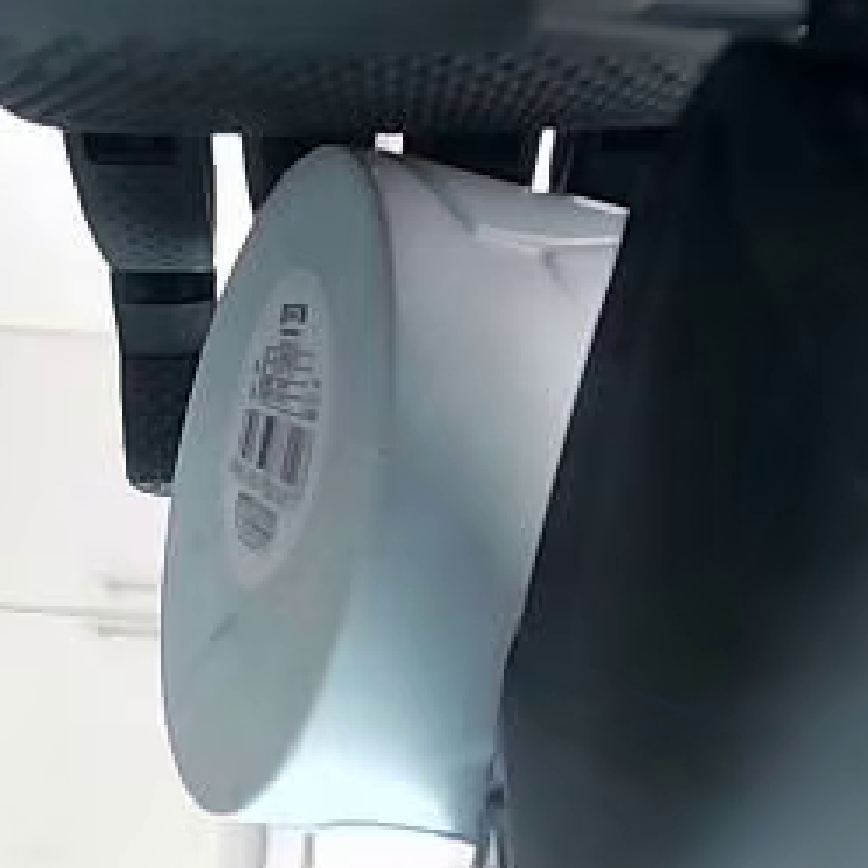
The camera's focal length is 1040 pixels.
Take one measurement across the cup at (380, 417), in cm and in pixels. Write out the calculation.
True span ≈ 5.5 cm
Edge pixels: (281, 822), (441, 170)
Span in the image = √((441 − 281)² + (822 − 170)²) = 671 px
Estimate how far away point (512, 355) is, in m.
0.076
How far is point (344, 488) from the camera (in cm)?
7.7
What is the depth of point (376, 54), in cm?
6.4
